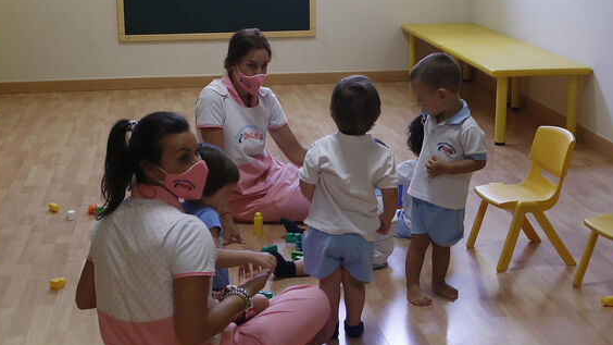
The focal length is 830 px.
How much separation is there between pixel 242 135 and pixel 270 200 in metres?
0.34

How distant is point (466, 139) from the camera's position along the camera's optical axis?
2.88 m

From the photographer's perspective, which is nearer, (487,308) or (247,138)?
(487,308)

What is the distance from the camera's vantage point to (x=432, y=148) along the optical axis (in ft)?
9.75

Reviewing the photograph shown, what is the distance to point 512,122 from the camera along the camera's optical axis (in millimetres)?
5985

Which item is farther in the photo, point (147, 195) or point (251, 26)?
point (251, 26)

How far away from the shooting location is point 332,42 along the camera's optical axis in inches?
291

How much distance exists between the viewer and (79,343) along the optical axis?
2748mm

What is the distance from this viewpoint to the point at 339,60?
24.4 ft

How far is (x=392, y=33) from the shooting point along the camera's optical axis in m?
7.46

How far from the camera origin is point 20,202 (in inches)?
165

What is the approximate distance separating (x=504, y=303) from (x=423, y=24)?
4.77m

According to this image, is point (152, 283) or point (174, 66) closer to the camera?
point (152, 283)

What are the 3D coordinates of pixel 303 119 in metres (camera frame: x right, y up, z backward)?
(-0.02, 0.39, -6.04)

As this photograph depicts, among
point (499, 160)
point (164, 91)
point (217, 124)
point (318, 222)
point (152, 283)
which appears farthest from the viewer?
point (164, 91)

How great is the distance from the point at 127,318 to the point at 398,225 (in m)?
1.91

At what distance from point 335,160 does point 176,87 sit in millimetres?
4816

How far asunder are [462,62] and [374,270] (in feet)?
14.6

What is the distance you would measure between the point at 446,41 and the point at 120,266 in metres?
4.82

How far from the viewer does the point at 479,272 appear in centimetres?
333

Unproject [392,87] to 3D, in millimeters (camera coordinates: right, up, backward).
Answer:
(748, 734, -7171)

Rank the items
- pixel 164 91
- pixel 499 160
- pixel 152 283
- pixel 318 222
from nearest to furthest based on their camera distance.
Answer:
pixel 152 283 < pixel 318 222 < pixel 499 160 < pixel 164 91

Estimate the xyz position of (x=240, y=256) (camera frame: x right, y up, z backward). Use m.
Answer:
(-0.18, -0.23, -2.29)
